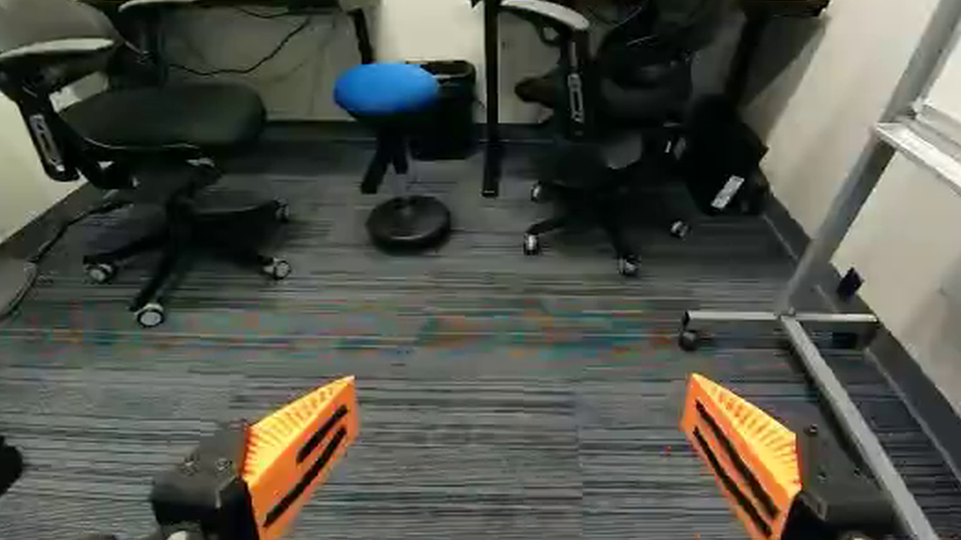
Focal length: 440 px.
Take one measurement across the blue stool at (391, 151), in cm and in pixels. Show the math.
Real span ≈ 61.7 cm
Edges: (384, 63), (400, 248)
Span in pixels = √((400 - 384)² + (248 - 63)²) = 186 px
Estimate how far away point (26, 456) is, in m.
1.040
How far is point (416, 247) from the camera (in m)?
1.702
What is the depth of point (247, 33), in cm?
211.5
